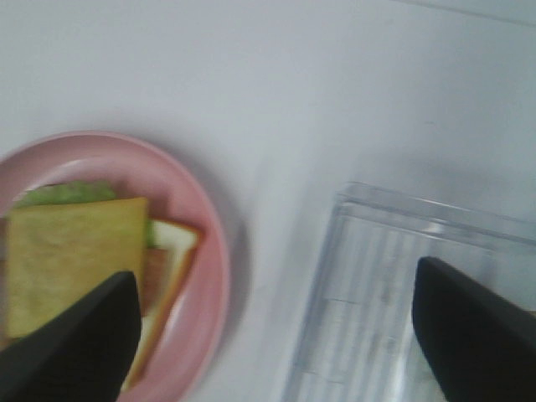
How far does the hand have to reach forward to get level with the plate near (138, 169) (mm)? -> 183 mm.
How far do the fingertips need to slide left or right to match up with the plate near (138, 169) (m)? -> Left 0.088 m.
